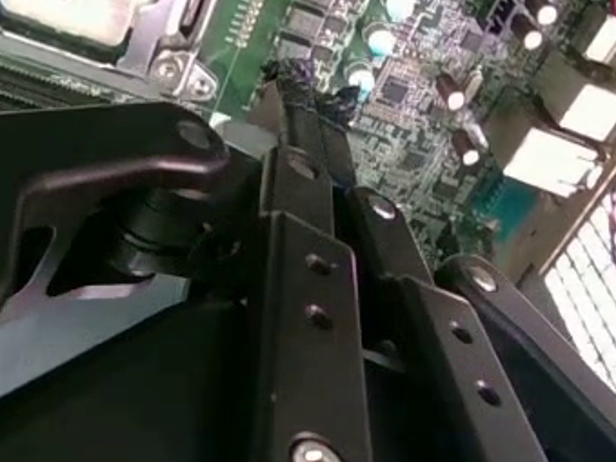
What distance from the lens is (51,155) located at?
8.8 cm

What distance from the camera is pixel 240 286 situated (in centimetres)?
9.5

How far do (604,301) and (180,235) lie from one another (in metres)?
0.14

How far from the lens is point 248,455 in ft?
0.21

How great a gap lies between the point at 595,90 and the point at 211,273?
0.14 m

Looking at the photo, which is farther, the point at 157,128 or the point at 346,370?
the point at 157,128

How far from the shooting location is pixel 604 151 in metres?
0.22

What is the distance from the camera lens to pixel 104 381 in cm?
7.0

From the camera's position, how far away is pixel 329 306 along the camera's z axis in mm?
87

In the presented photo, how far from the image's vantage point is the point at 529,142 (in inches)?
8.36

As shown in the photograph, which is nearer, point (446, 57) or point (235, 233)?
point (235, 233)

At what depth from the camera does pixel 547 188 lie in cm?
22.1

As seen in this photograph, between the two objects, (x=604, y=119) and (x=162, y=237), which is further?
(x=604, y=119)

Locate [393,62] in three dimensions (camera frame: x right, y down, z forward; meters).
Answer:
(0.027, -0.053, 0.226)

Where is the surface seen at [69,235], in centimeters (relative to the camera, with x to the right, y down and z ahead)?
(-3.2, 0.1, 9.6)

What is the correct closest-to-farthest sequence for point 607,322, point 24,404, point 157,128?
point 24,404 < point 157,128 < point 607,322

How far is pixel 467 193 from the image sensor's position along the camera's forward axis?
257 mm

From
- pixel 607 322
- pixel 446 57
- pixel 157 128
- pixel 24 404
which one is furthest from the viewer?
pixel 446 57

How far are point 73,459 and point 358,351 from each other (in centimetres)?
3.3

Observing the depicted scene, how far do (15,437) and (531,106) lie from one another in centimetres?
19.7

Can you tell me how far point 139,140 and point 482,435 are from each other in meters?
0.06

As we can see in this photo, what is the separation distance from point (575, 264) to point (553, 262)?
0.01 m

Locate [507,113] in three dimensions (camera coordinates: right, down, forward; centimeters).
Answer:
(6.2, -3.7, 22.9)
